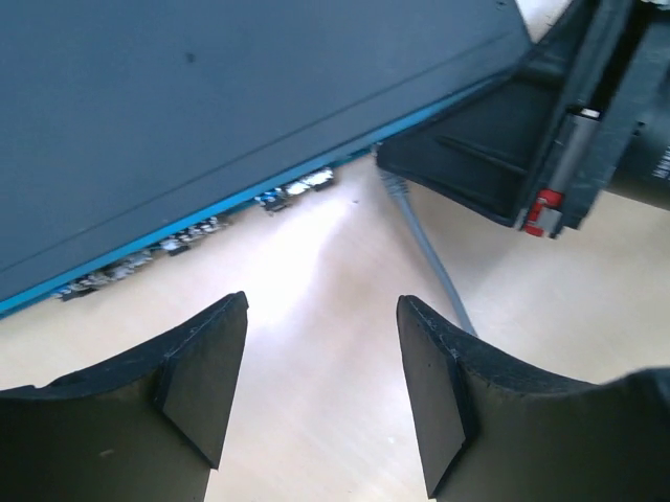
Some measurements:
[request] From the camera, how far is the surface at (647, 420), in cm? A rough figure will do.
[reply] The surface at (647, 420) is at a depth of 4 cm.
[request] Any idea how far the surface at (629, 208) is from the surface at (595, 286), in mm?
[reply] A straight line from the surface at (629, 208) to the surface at (595, 286) would be 48 mm long.
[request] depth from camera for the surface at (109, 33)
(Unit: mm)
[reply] The z-distance from the camera to the surface at (109, 33) is 212 mm.
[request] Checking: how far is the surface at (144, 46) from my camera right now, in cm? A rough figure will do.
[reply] From the lens, the surface at (144, 46) is about 21 cm away.
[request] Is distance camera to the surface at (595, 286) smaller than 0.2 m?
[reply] no
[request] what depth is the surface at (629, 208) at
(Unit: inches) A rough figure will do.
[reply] The camera sees the surface at (629, 208) at a depth of 9 in.
